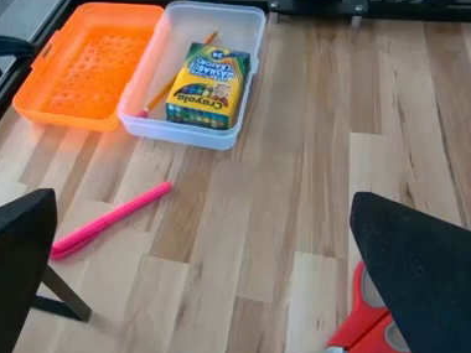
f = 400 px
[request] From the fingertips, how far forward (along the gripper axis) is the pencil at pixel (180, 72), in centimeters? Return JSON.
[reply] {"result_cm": 36.9}
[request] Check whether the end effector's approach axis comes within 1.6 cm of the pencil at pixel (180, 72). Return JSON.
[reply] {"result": false}
